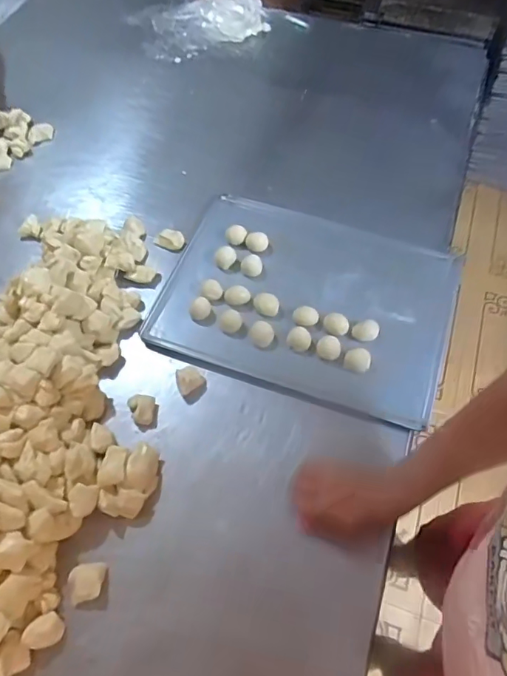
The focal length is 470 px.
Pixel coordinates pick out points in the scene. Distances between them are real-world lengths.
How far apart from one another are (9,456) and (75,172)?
609mm

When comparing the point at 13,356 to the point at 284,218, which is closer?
the point at 13,356

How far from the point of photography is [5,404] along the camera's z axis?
62.1 cm

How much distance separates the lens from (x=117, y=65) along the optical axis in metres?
1.161

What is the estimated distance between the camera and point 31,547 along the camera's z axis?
562 mm

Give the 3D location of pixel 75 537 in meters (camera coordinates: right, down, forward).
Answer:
(-0.228, 0.256, 0.609)

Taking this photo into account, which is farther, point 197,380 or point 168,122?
point 168,122

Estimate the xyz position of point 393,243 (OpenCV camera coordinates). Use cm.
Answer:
(25.1, -16.9, 85.0)

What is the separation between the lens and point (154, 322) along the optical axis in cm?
77.5

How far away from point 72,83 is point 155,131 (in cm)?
31.7

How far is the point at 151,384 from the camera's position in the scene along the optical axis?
29.31 inches

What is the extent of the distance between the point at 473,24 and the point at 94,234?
190.2cm

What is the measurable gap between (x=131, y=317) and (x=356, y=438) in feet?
1.313

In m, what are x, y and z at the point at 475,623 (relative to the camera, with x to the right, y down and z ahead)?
(0.206, 0.264, 0.440)

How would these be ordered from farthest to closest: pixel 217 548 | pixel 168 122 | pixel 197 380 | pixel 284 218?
pixel 168 122 → pixel 284 218 → pixel 197 380 → pixel 217 548

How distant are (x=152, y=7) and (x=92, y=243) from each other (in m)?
0.857

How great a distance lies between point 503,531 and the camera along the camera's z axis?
38.0 centimetres

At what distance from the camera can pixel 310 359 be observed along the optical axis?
717mm

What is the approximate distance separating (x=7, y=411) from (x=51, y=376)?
7.1 centimetres

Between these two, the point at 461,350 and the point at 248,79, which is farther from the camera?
the point at 461,350

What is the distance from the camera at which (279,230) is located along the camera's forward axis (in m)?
0.833

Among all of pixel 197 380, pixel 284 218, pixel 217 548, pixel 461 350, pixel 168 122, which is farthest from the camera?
pixel 461 350

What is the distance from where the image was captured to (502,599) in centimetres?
35.2
